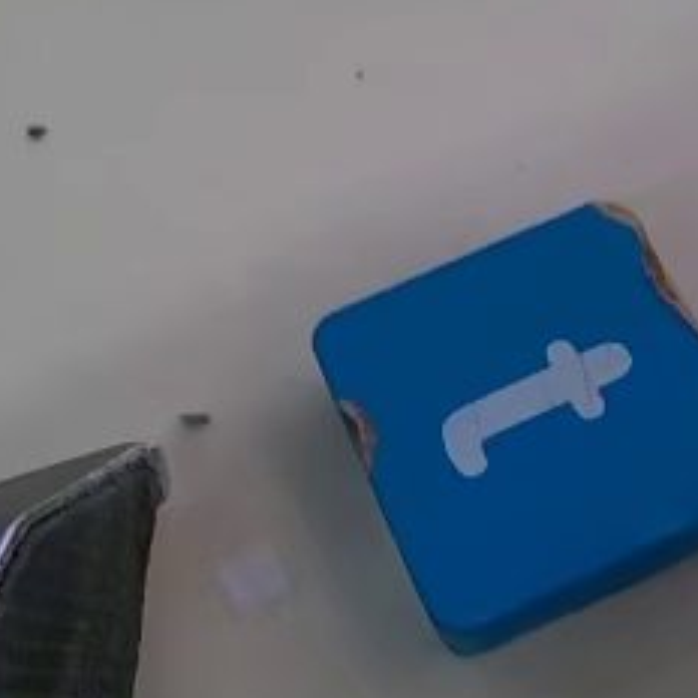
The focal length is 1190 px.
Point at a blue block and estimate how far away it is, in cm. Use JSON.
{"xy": [558, 437], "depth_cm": 9.8}
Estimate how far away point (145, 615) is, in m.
0.105
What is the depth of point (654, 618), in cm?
10.3
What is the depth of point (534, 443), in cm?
9.8
